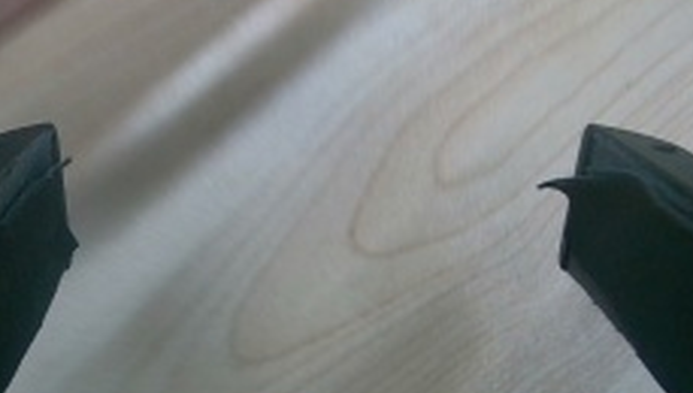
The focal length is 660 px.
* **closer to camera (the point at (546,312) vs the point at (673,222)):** The point at (673,222)
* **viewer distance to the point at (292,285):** 121 millimeters
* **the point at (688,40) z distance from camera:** 148 millimeters
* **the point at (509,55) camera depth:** 142 millimeters
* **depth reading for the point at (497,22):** 144 millimeters
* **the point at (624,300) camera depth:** 90 millimeters
